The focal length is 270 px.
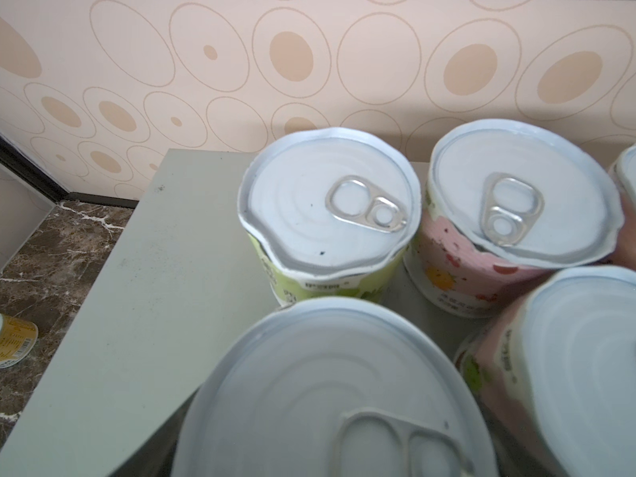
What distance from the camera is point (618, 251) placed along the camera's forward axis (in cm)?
10.8

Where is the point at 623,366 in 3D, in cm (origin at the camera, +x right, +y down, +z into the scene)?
(8.8, 3.4, 7.2)

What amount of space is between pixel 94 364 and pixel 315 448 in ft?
0.448

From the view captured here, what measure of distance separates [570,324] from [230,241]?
165mm

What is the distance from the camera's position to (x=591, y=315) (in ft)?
0.261

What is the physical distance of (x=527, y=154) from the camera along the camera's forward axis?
11.5 cm

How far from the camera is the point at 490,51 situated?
290 mm

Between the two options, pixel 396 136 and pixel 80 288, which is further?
pixel 80 288

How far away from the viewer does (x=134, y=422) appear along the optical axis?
12.8 cm

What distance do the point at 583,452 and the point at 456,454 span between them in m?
0.034

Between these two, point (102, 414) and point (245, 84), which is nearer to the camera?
point (102, 414)

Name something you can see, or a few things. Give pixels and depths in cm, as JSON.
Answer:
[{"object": "green tin", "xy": [324, 219], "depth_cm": 10.1}, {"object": "pink tin", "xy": [524, 198], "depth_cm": 10.3}, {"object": "pull-tab", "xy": [365, 209], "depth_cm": 10.0}, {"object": "lid rims", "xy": [322, 270], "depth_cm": 9.2}]

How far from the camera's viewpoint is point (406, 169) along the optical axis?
0.345 feet

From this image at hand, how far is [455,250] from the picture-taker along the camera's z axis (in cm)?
10.7

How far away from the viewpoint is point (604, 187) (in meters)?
0.102

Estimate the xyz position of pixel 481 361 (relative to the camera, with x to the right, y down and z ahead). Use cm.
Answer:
(6.3, 4.4, 10.0)

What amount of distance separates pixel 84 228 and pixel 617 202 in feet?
2.785

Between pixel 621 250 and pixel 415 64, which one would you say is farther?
pixel 415 64
